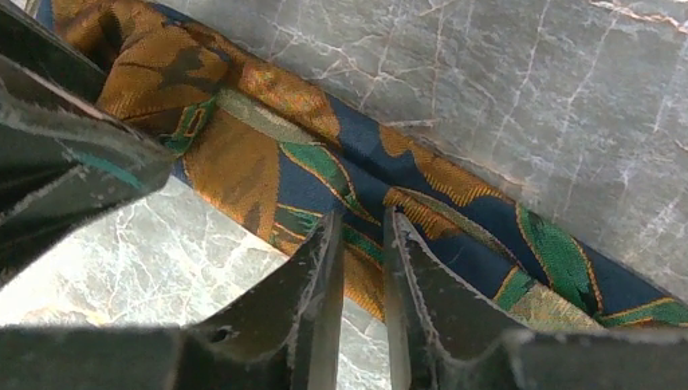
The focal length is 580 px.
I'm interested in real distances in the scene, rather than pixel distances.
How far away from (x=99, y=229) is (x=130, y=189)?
57mm

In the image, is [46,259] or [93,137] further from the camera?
[46,259]

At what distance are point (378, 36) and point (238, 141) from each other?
4.9cm

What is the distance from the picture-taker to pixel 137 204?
187 mm

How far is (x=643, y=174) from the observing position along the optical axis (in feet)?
0.44

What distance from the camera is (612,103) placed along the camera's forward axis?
0.444 feet

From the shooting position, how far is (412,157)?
0.15m

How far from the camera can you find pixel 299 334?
7.7 centimetres

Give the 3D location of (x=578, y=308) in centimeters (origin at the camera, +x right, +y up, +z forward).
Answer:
(5.6, -2.7, 13.8)

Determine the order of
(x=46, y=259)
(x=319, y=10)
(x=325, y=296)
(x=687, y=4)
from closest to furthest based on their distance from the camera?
(x=325, y=296) < (x=687, y=4) < (x=319, y=10) < (x=46, y=259)

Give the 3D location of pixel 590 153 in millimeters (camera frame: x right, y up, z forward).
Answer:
(60, 10, 138)

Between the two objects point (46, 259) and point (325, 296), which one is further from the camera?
point (46, 259)

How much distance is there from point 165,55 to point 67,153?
0.04m

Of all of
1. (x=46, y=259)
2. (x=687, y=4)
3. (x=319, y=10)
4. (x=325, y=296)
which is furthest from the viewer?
(x=46, y=259)

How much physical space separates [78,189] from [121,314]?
0.08 metres

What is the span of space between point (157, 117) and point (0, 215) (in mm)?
49

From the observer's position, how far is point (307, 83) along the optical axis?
15.9 centimetres

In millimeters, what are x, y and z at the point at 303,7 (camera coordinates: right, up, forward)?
(-11, 53, 160)

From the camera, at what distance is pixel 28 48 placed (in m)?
0.13

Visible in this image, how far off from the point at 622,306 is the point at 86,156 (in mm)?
124

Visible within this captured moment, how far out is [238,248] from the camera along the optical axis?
17.6cm

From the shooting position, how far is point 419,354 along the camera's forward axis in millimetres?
72
